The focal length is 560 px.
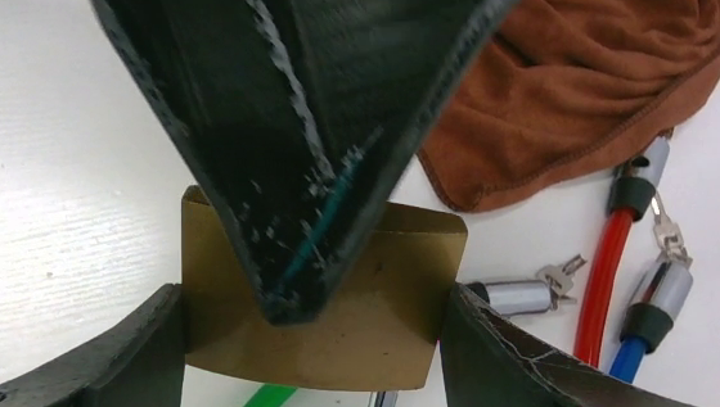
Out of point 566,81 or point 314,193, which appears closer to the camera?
point 314,193

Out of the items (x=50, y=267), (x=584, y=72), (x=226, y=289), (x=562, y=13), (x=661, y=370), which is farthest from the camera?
(x=562, y=13)

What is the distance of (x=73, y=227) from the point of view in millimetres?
242

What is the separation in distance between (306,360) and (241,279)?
2.9 cm

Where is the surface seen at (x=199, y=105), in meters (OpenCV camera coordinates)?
(-0.026, -0.016, 0.090)

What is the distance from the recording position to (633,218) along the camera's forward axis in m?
0.355

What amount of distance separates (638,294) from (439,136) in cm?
15.6

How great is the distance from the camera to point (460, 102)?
344 millimetres

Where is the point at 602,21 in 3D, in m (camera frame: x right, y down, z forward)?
(0.170, -0.128, 0.410)

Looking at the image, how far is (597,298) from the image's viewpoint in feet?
1.087

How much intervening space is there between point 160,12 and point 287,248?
45 millimetres

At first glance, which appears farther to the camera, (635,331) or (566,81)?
(566,81)

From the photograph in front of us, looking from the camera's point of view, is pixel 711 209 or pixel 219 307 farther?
pixel 711 209

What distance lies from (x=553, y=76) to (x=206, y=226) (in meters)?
0.296

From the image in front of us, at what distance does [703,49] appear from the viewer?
1.339 ft

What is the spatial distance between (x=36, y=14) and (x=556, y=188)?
0.307 metres

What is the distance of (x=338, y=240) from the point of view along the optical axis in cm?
10.1

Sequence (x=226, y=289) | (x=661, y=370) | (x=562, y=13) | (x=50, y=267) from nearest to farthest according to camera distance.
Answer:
(x=226, y=289)
(x=50, y=267)
(x=661, y=370)
(x=562, y=13)

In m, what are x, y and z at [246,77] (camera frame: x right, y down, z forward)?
(-0.018, -0.020, 0.087)

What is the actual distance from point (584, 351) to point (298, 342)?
23.5 cm

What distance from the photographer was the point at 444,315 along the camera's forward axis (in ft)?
0.450

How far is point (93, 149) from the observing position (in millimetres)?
257

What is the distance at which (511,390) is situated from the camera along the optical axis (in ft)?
0.293
